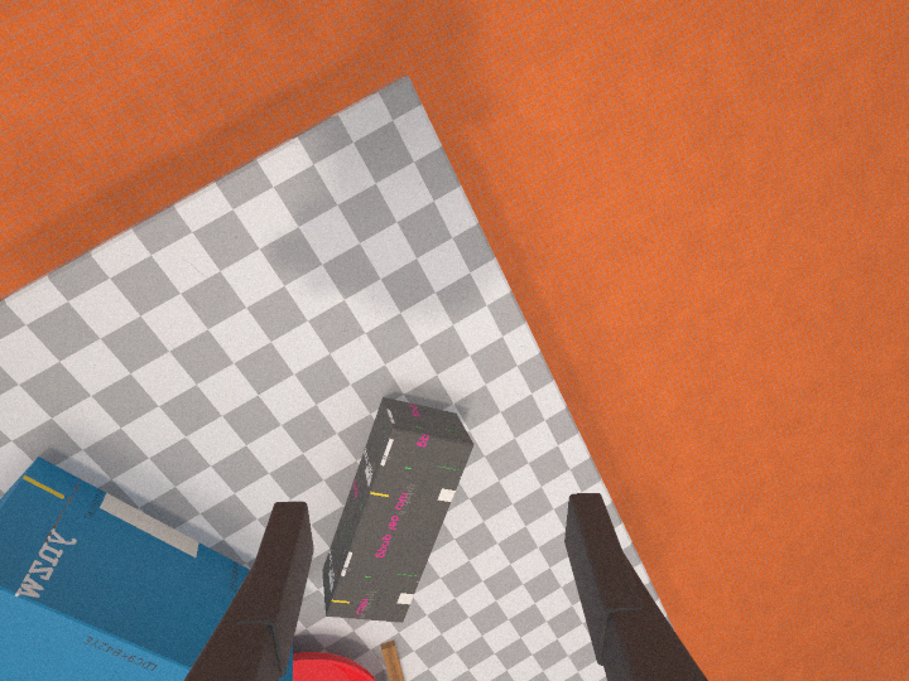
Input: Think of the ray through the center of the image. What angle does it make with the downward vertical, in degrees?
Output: 25°
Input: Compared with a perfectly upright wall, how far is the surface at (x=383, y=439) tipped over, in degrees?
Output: 1°
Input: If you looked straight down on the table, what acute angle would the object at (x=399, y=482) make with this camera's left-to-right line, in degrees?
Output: 70°
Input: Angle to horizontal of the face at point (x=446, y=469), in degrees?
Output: 0°
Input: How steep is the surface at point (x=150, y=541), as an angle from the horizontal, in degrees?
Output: 90°
